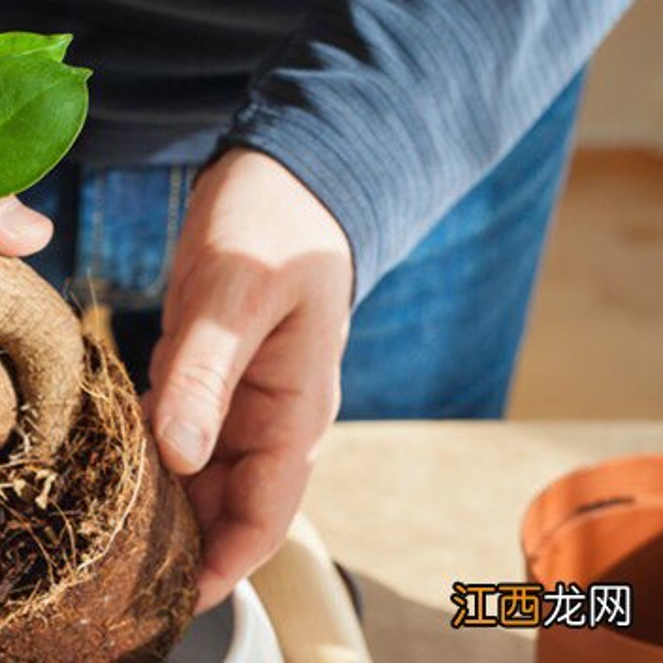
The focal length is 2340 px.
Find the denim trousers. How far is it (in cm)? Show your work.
Location: (394, 326)
Edges: (36, 255), (530, 289)
Size in pixels = sqrt((530 - 36)^2 + (289 - 255)^2) = 495 px
Real size ≈ 27.5 cm
Distance from the camera = focal length * real size / size in pixels = 2340 * 27.5 / 495 = 130.0 cm
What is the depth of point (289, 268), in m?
0.957
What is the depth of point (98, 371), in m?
0.916
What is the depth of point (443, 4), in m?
1.015
